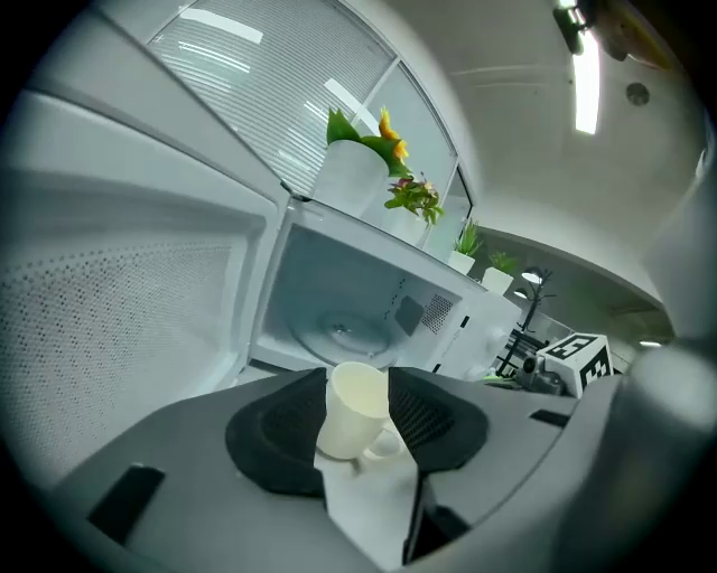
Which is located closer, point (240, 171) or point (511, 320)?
point (240, 171)

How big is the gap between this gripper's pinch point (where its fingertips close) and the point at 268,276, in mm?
154

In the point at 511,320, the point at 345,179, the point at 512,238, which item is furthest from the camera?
the point at 512,238

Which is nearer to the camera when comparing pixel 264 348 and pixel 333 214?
pixel 333 214

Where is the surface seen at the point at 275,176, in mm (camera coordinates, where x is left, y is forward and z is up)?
(65, 111, 86)

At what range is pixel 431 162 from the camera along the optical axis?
1139 mm

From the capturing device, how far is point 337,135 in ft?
0.63

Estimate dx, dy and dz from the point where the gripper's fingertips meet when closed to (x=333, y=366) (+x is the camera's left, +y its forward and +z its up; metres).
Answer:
(0.046, 0.127, -0.068)

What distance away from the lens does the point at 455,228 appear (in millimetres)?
1901

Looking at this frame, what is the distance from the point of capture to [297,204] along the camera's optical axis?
0.18m

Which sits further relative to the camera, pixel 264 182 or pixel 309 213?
pixel 309 213

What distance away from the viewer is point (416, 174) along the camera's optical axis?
108.0 centimetres

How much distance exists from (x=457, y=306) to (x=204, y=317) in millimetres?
326

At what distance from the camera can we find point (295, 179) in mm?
669

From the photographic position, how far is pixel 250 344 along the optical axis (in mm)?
203

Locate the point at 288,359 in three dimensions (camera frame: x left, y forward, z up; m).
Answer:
(0.103, 0.227, -0.109)

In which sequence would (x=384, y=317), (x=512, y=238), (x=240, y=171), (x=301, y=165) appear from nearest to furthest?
(x=240, y=171)
(x=384, y=317)
(x=301, y=165)
(x=512, y=238)

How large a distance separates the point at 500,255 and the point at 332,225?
0.33 meters

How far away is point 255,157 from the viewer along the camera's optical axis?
3.12 inches

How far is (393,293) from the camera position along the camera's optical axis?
48.7 centimetres

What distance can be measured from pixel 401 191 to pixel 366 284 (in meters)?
0.27

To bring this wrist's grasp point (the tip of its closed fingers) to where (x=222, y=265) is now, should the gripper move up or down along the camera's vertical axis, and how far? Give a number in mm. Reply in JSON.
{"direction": "up", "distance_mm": 69}

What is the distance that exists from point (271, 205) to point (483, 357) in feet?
1.25

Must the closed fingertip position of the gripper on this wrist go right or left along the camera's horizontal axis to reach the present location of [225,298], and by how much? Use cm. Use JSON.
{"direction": "left", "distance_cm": 12.8}

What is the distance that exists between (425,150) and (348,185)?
52.97 inches

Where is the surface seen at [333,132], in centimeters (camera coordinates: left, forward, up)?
(3.6, 19.2, 22.1)

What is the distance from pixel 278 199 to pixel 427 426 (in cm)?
19.4
